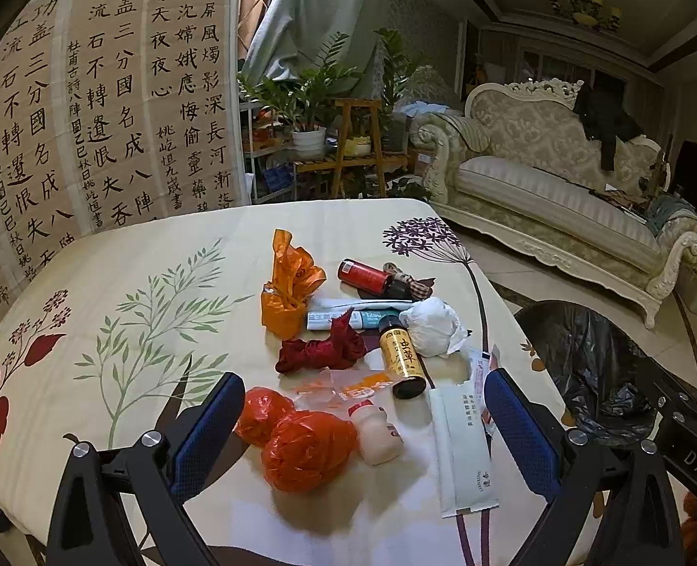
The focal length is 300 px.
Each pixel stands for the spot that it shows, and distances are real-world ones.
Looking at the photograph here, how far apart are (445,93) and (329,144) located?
9.977 ft

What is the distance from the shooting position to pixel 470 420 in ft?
0.54

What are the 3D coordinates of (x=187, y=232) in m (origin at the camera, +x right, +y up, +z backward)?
(-0.252, 0.080, -0.410)

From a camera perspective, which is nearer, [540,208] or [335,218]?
[335,218]

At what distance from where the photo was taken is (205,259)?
1.134ft

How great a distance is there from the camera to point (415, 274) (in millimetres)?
314

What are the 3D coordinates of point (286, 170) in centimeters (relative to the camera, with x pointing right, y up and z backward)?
(-33.2, 59.5, -145.9)

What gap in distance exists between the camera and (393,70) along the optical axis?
1.08 meters

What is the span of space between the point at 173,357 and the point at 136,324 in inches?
3.05

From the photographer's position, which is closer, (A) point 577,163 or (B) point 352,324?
(B) point 352,324

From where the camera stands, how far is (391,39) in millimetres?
921

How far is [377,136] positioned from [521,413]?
132.4 centimetres

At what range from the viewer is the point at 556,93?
4.560 ft

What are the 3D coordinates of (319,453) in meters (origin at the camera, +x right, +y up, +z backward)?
(-0.016, -0.086, -0.132)

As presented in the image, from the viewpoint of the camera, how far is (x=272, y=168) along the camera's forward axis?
1.40 m

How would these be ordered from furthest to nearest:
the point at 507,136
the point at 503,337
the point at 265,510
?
the point at 507,136 → the point at 503,337 → the point at 265,510

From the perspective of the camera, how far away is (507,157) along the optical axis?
5.618 ft

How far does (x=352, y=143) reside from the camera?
1210 millimetres

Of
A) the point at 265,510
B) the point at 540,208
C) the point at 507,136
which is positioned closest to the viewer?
the point at 265,510

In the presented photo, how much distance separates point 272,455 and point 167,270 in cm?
29.3

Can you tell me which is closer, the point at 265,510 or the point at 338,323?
the point at 265,510

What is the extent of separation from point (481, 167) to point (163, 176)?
1.48 metres

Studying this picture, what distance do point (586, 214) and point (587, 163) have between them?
0.66 m
